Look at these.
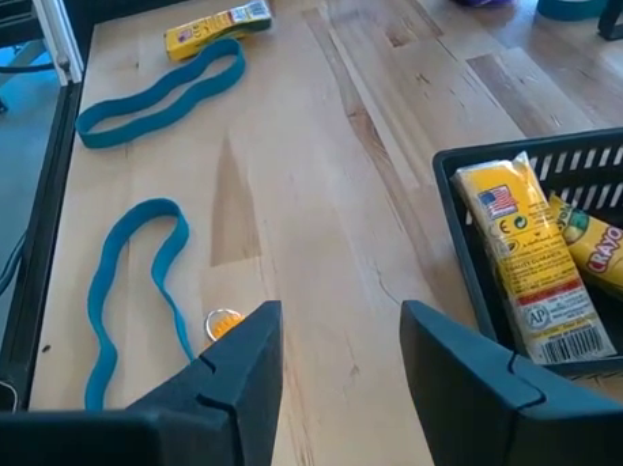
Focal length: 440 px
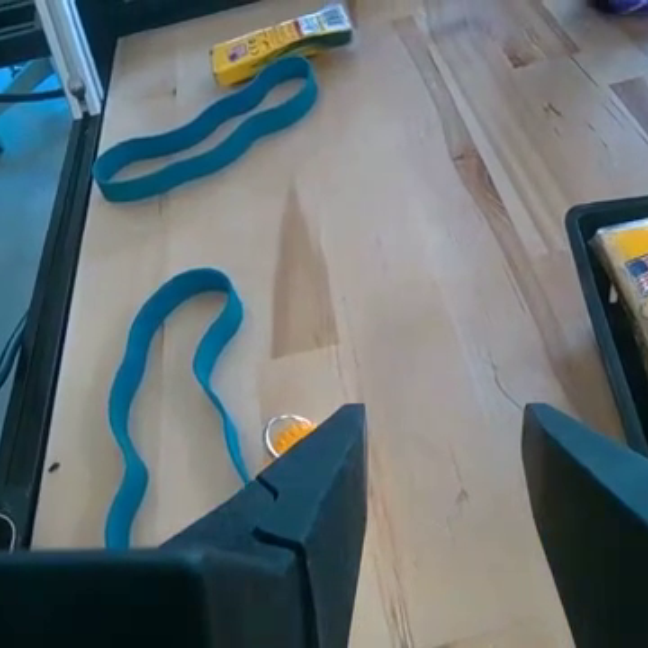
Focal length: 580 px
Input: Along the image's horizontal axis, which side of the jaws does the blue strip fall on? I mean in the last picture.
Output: left
